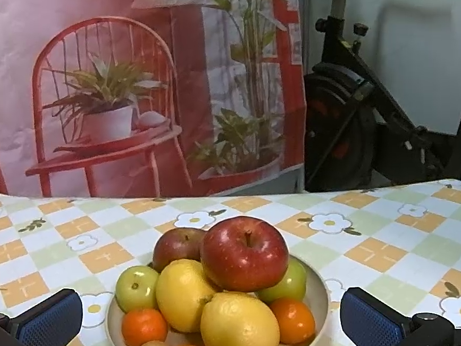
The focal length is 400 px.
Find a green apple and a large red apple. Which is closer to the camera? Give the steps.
Green apple: at (136, 283), depth ≈ 34.1 cm
Large red apple: at (243, 252), depth ≈ 28.9 cm
Comparison: 28.9 < 34.1
Closer to the camera: large red apple
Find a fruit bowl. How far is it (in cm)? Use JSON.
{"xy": [316, 297], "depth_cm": 33.7}
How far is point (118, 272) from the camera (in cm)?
43.7
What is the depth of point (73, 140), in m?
0.98
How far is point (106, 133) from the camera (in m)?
1.03
